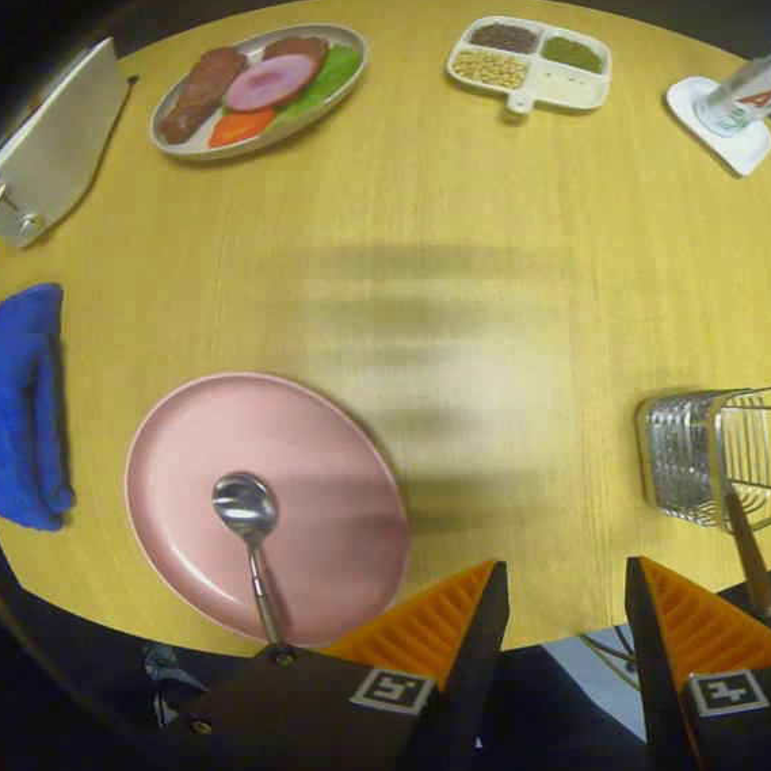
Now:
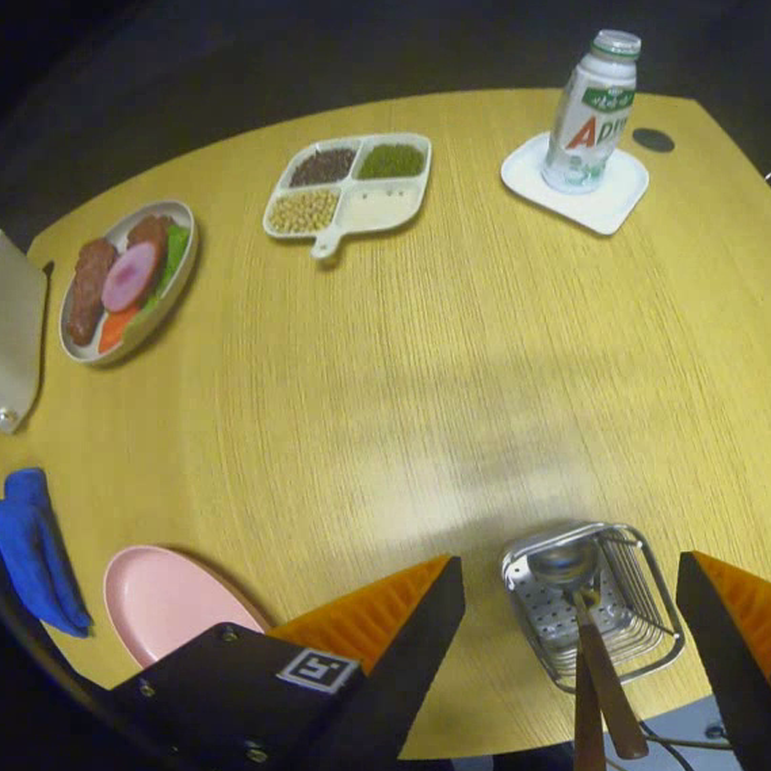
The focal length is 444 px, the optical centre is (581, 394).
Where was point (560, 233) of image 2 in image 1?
[704, 160]
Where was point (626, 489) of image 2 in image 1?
[729, 376]
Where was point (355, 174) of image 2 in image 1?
[541, 53]
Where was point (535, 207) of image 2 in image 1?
[689, 133]
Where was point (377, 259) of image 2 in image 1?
[558, 130]
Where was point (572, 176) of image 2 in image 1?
[726, 121]
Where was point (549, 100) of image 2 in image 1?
[697, 51]
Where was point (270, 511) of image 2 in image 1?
[417, 335]
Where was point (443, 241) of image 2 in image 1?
[616, 134]
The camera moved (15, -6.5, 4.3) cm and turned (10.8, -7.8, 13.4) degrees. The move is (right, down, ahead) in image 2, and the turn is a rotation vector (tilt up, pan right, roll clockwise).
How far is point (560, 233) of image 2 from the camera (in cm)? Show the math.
Same point in image 1: (704, 160)
Lens distortion: too large to triangulate
Estimated depth ≈ 39.6 cm
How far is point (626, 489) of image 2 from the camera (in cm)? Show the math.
Same point in image 1: (729, 376)
Lens distortion: too large to triangulate
Estimated depth ≈ 32.3 cm
